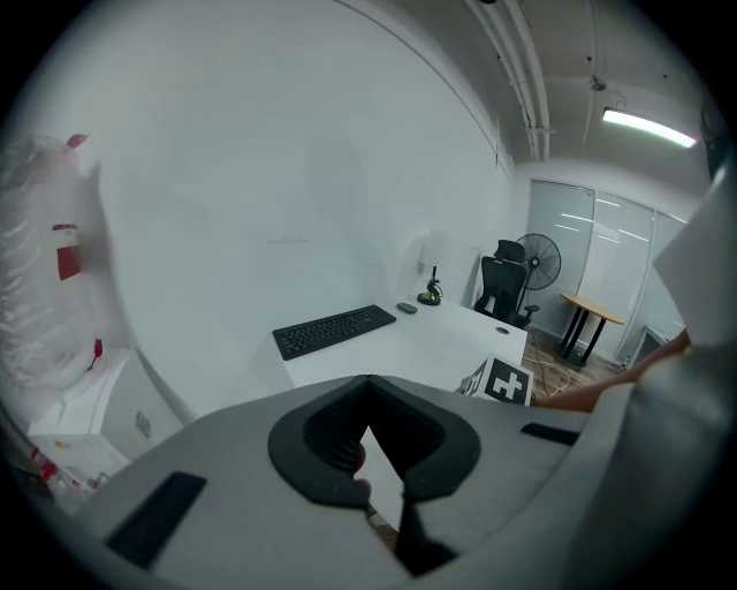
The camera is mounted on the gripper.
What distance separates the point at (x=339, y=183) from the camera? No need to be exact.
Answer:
507 millimeters.
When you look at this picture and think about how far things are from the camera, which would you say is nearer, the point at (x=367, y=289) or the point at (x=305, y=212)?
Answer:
The point at (x=305, y=212).
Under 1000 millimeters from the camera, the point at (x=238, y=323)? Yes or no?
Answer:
Yes.
